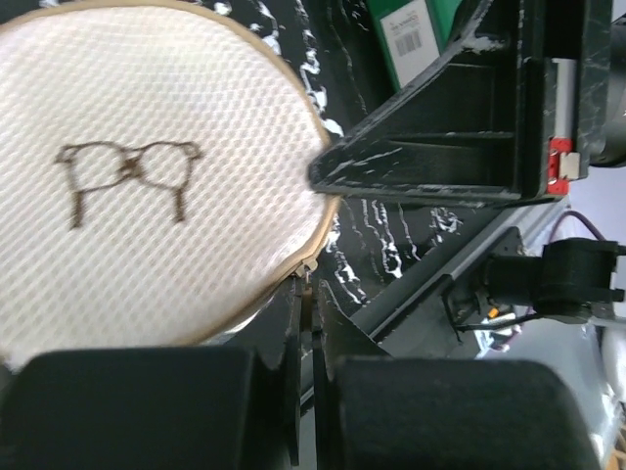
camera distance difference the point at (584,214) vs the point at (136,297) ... 55.0 cm
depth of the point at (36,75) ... 14.7 cm
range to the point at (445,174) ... 15.3 cm
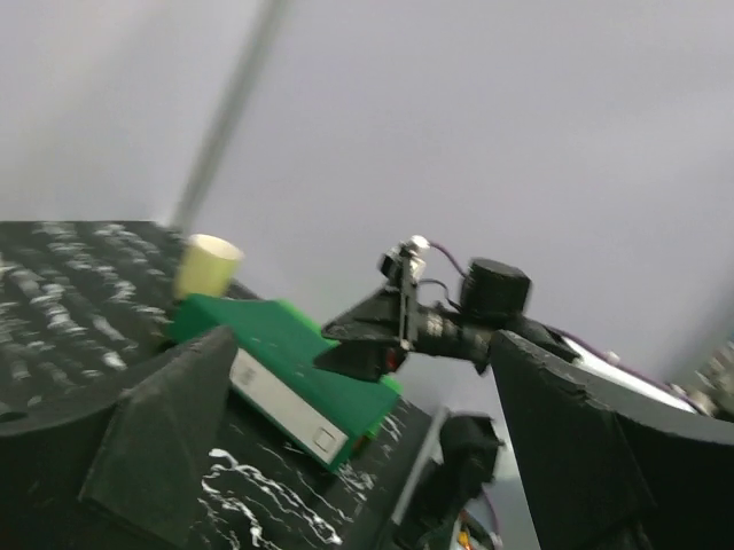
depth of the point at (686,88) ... 73.2 cm
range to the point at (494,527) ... 66.1 cm
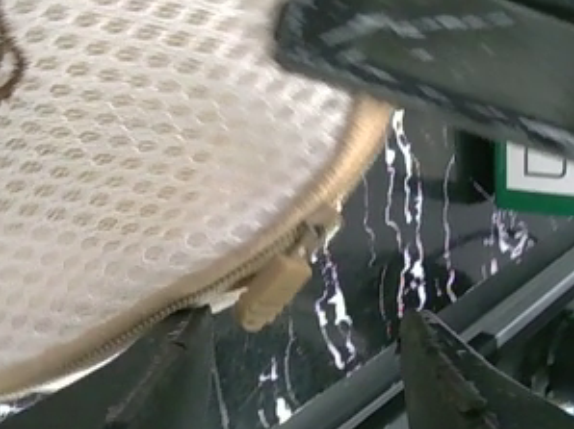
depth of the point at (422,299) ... 41.8 cm
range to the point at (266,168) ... 13.6 cm
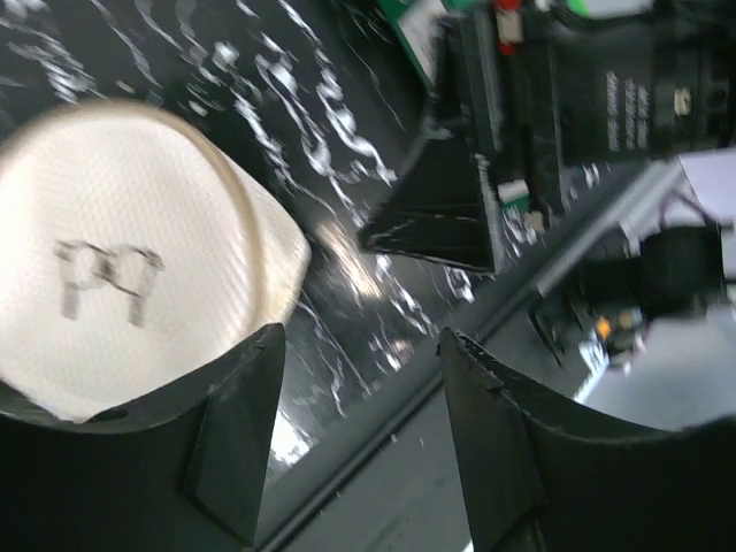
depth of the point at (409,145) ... 42.3 cm
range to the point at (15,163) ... 21.2 cm
